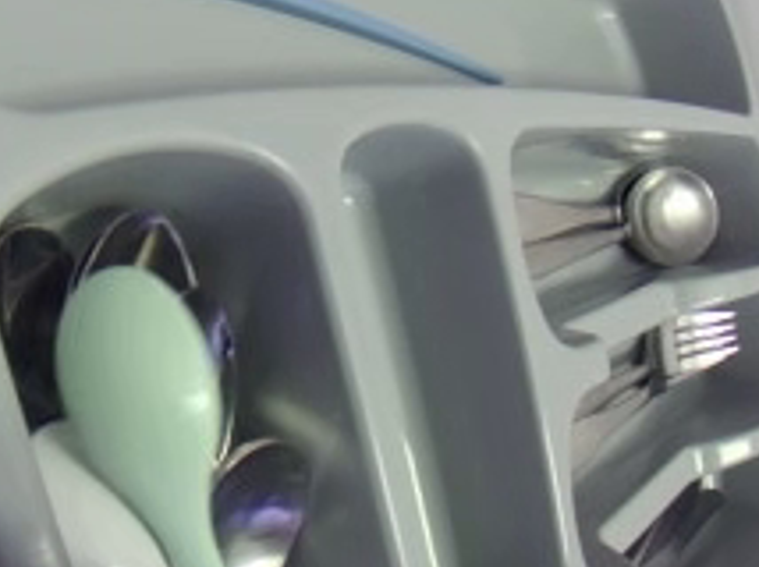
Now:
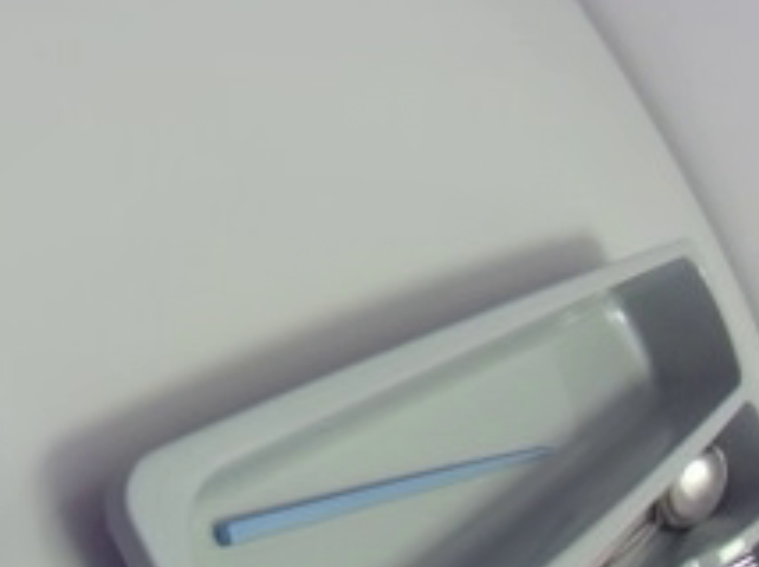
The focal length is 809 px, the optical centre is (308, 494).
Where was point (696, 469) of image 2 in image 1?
[685, 198]
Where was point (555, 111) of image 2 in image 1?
out of view
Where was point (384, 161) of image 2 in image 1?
out of view
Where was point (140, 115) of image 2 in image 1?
out of view
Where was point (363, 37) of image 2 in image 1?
out of view
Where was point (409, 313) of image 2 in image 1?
out of view
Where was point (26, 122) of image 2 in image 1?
out of view
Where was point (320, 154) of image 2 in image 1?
out of view
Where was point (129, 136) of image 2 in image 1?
out of view
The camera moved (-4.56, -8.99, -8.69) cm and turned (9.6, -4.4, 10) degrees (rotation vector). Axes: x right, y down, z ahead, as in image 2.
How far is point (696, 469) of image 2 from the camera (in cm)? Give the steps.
Same point in image 1: (685, 198)
Lens distortion: too large to triangulate
Depth by eye ≈ 39.5 cm
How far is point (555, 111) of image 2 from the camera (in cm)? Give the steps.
Same point in image 1: out of view, so can't triangulate
Depth by eye ≈ 45.7 cm
